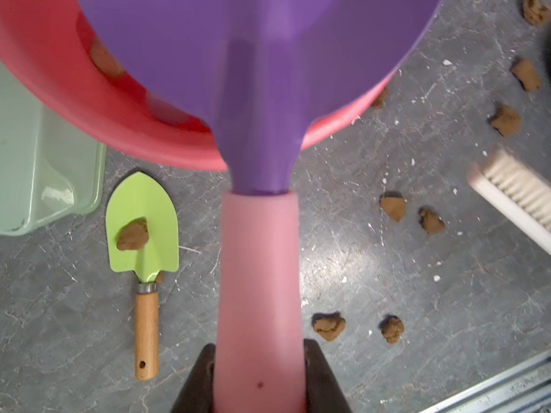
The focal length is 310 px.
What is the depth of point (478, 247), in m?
0.364
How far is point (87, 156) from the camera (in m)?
0.284
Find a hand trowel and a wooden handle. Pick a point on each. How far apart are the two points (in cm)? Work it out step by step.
Hand trowel: pixel (138, 200), depth ≈ 31.1 cm
Wooden handle: pixel (148, 300), depth ≈ 31.1 cm
Difference across the image ≈ 9.4 cm
Depth difference = 31.1 − 31.1 = 0.0 cm
Straight-line distance = √(difference across the image² + depth difference²) = √(9.4² + 0.0²) = 9.4 cm
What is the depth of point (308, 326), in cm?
35.6
